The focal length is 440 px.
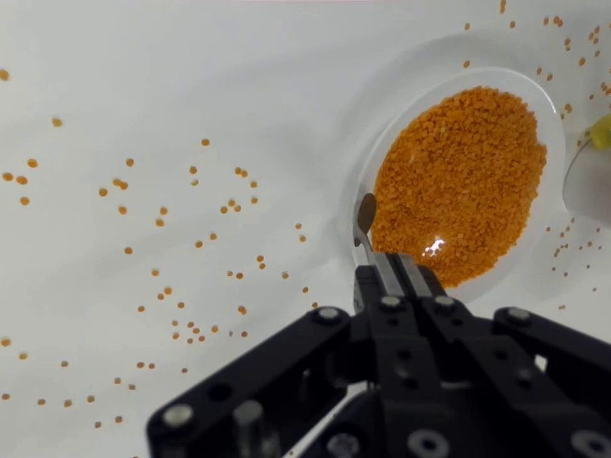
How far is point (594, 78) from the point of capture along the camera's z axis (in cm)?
34.0

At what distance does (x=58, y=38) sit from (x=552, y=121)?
1.038ft

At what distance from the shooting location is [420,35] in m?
0.273

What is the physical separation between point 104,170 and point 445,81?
8.23 inches

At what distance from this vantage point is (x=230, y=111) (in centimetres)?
24.9

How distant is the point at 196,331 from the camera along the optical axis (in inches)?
11.78

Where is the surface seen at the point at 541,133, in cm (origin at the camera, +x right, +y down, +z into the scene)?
(17.2, -7.0, 31.7)

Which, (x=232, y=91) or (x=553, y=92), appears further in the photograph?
(x=553, y=92)

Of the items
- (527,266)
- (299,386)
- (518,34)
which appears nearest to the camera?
(299,386)

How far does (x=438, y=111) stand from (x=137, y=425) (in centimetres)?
30.3

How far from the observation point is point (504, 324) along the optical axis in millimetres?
117

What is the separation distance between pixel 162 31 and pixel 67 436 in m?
0.266

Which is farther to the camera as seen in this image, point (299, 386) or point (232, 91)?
point (232, 91)

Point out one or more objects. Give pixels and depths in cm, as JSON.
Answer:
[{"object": "shallow dish", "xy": [553, 175], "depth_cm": 33.5}]

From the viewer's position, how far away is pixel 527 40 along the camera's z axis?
0.303 metres

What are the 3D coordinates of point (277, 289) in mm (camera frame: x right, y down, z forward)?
(-20, 43, 309)

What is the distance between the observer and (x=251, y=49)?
240mm

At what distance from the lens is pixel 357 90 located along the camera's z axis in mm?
271
